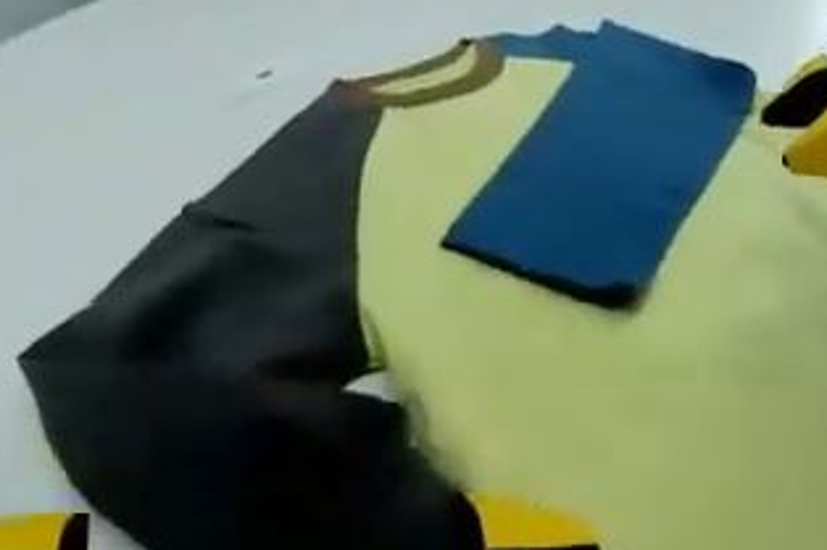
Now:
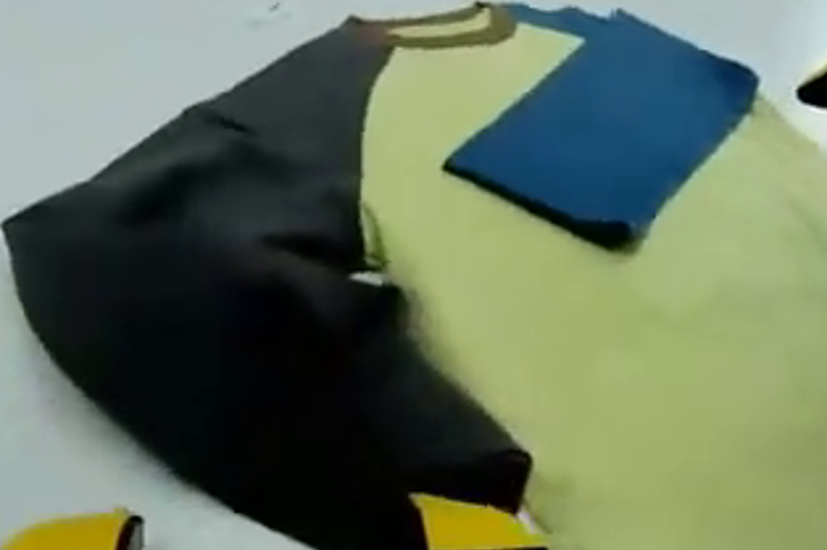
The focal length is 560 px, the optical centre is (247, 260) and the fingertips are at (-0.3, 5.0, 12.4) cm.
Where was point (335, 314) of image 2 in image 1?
[337, 437]
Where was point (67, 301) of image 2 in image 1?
[89, 438]
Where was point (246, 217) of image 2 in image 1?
[246, 333]
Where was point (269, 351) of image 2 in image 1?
[282, 479]
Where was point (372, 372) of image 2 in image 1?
[382, 488]
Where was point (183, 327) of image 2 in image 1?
[200, 462]
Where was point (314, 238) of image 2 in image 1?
[313, 351]
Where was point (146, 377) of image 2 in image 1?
[173, 510]
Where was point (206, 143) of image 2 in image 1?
[203, 249]
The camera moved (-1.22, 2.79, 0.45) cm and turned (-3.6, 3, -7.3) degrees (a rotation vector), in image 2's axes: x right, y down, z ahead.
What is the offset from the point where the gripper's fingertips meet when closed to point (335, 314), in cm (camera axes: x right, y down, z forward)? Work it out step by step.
Match in image 1: (337, 437)
Lens distortion: too large to triangulate
Estimated depth ≈ 14.7 cm
Right of the camera = (x − centre x) × depth / focal length = (335 − 247) × 14.7 / 560 = 2.3 cm
Down from the camera = (y − centre y) × depth / focal length = (314 − 260) × 14.7 / 560 = 1.4 cm
Offset = (right, down, depth) − fingertips = (2.3, 1.4, 14.7) − (-0.3, 5.0, 12.4) = (2.6, -3.6, 2.3) cm
Would closing now pinch that exact spot? no
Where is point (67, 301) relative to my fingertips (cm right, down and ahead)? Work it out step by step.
Match in image 1: (89, 438)
Lens distortion: too large to triangulate
Estimated depth ≈ 16.7 cm
Right of the camera ≈ -5.6 cm
Down from the camera ≈ 1.3 cm
Offset = (right, down, depth) − fingertips = (-5.6, 1.3, 16.7) − (-0.3, 5.0, 12.4) = (-5.3, -3.7, 4.3) cm
Would closing now pinch that exact spot? no
